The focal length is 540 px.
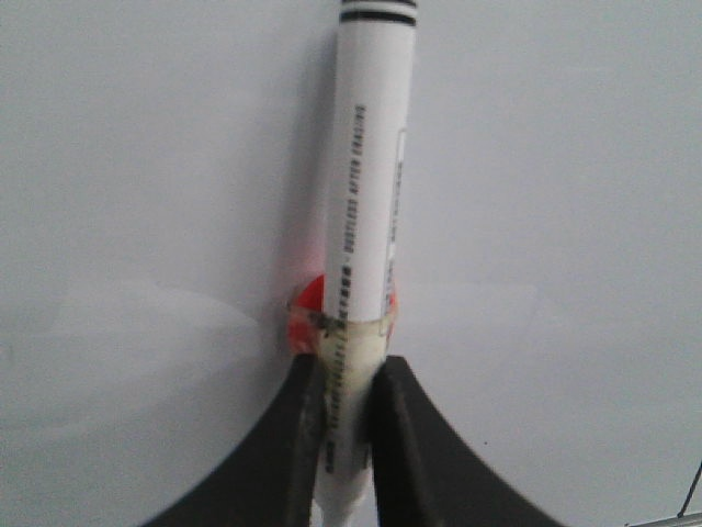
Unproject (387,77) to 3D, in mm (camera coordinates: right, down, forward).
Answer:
(7, -31, 103)

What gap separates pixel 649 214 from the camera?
165 mm

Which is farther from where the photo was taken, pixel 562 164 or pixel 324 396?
pixel 562 164

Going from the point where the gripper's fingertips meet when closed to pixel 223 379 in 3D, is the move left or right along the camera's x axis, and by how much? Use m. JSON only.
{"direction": "left", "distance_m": 0.033}

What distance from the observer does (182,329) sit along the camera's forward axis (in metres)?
0.135

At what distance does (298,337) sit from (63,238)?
56mm

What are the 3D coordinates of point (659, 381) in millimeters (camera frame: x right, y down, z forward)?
(111, 50, 196)

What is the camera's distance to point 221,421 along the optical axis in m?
0.147

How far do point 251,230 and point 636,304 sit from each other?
0.423 ft

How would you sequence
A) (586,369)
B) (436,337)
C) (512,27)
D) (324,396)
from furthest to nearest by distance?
(586,369) > (436,337) > (512,27) > (324,396)

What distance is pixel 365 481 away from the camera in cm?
11.4

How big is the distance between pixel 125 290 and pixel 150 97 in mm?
45

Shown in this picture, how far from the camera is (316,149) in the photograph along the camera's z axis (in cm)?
12.8

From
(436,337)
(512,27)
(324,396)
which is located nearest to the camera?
(324,396)

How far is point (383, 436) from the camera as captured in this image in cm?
9.6

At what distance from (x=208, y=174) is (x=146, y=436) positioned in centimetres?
7.3

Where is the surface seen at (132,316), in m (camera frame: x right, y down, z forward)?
(-0.053, 0.018, 0.131)

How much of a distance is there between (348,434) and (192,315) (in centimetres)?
5.0

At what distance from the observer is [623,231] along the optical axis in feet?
0.541

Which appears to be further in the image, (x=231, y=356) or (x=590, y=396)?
(x=590, y=396)

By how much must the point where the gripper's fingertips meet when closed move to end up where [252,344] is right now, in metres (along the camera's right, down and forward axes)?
(-0.025, -0.006, 0.025)

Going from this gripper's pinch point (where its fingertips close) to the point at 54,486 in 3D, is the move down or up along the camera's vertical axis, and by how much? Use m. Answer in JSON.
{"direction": "down", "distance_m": 0.031}

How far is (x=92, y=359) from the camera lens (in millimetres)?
132

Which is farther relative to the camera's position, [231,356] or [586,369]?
[586,369]

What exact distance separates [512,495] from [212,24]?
103 millimetres

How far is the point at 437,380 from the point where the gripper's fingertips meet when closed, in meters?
0.057

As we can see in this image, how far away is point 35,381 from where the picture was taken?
0.427 ft
